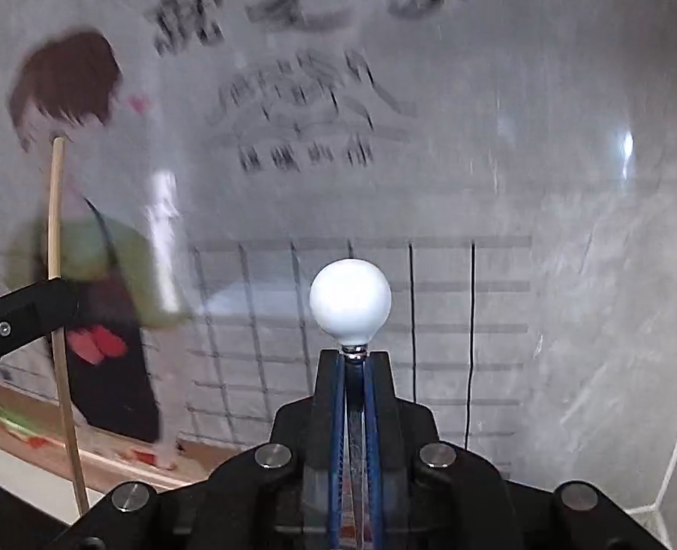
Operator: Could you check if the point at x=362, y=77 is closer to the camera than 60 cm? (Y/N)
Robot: Y.
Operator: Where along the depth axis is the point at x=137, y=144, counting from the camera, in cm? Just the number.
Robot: 33.3
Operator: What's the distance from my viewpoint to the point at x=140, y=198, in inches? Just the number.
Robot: 13.7
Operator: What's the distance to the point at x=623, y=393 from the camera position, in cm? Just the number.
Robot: 29.3
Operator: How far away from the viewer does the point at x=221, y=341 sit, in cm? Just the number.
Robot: 36.7
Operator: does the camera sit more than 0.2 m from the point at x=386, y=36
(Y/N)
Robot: Y.
